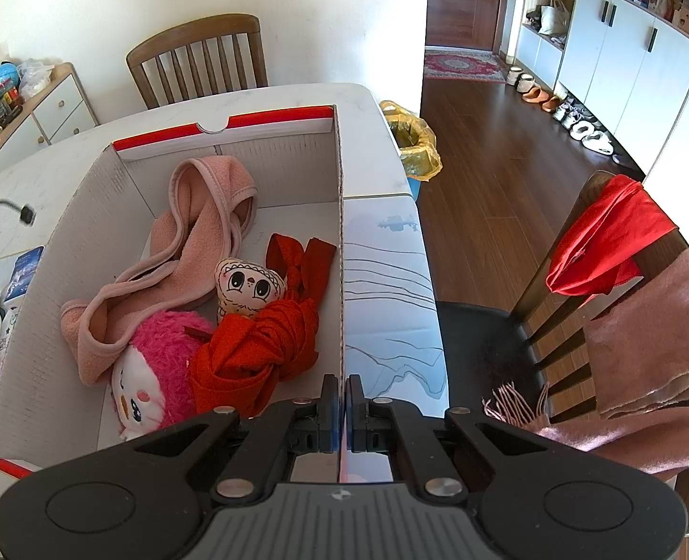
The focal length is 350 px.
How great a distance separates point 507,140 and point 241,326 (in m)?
1.84

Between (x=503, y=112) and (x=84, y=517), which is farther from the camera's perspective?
(x=503, y=112)

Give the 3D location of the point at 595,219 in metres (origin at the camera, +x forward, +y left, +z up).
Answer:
(0.341, -0.299, 0.076)

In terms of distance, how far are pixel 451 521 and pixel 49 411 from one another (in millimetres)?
248

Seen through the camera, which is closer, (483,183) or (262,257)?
(262,257)

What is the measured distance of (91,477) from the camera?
4.7cm

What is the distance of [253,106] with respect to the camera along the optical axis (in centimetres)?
45.2

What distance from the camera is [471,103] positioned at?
5.946ft

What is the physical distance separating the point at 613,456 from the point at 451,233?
1039 millimetres

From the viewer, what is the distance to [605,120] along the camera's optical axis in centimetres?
143.9

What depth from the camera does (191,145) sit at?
25.7 cm

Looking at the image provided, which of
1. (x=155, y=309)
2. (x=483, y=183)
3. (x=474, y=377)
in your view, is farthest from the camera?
(x=483, y=183)

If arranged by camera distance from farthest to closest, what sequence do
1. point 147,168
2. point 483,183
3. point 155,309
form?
point 483,183
point 147,168
point 155,309

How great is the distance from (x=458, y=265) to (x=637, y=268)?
835mm

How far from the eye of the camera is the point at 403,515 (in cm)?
4.7

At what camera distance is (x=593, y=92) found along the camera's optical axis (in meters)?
1.46

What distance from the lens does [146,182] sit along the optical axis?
0.29 m

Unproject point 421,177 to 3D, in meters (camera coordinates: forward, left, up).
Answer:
(1.193, -0.271, 0.363)

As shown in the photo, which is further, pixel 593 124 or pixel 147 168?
pixel 593 124

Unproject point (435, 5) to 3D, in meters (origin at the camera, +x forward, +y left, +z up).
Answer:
(2.010, -0.686, 2.081)

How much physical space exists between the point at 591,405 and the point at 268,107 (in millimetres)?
613

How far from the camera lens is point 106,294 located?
0.20m

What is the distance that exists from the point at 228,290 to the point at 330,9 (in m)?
1.09
